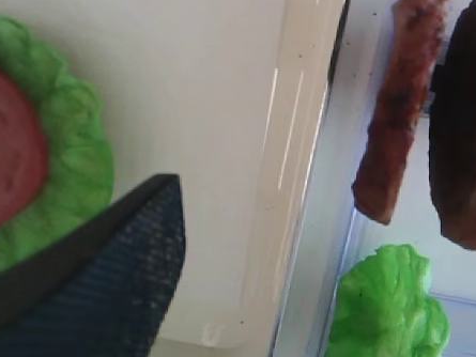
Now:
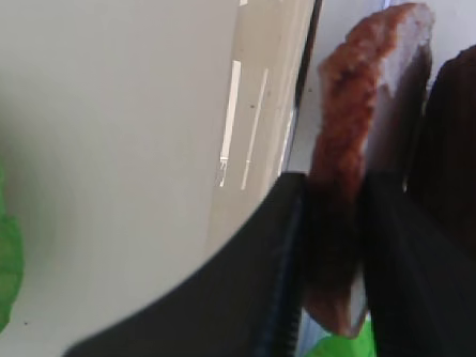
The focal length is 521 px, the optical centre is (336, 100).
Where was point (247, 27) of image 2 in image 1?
out of view
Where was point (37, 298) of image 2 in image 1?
hidden
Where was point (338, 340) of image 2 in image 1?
[371, 263]
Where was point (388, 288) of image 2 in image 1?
on the gripper
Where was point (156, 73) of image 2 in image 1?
[222, 27]
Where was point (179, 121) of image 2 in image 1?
[239, 69]
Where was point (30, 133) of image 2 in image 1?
[120, 77]
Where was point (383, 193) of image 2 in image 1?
on the gripper
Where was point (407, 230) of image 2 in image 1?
on the gripper
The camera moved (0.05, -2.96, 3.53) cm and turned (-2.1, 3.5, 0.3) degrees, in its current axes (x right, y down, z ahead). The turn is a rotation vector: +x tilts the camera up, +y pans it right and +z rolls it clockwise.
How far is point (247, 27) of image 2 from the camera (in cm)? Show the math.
Same point in image 1: out of view, so can't triangulate
Estimated depth ≈ 18.4 cm
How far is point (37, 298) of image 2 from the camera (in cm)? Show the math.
Same point in image 1: hidden, so can't triangulate
Estimated depth ≈ 21.1 cm
